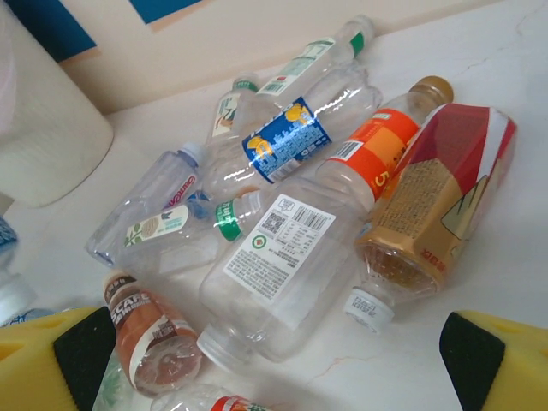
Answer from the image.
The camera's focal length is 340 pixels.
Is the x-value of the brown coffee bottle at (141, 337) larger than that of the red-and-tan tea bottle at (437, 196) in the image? no
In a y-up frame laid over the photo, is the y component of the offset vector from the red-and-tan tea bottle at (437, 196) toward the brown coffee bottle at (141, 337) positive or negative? negative
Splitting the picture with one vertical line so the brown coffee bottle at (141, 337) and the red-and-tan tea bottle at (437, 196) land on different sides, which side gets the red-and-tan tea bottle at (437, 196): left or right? right
